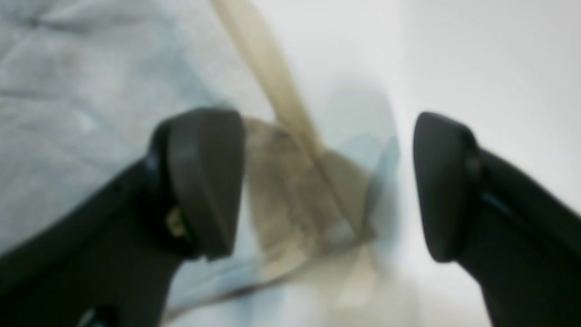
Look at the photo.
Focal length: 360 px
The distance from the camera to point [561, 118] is 13 centimeters.
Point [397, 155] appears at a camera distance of 14 centimeters.
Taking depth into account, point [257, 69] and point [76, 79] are 7 centimeters apart.
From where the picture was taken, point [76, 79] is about 15 centimeters away.
